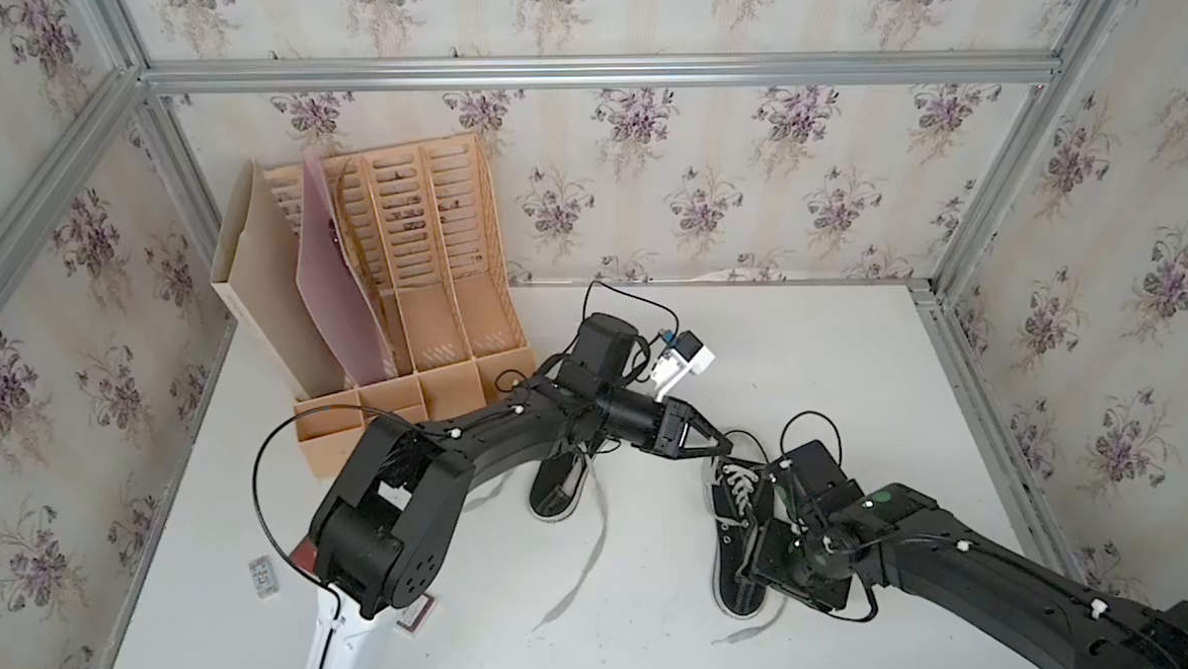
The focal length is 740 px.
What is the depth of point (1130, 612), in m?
0.466
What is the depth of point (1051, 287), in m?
1.030
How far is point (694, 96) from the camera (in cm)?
103.6
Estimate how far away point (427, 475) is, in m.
0.558
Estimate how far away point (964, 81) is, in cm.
102.0
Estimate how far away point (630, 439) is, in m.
0.840
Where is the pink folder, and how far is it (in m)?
(339, 300), 0.962 m
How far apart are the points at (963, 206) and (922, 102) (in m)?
0.211
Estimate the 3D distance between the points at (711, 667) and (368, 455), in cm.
50.9
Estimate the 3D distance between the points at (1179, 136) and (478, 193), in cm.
86.5
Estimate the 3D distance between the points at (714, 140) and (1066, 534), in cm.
72.9
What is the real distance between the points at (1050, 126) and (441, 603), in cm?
102.7
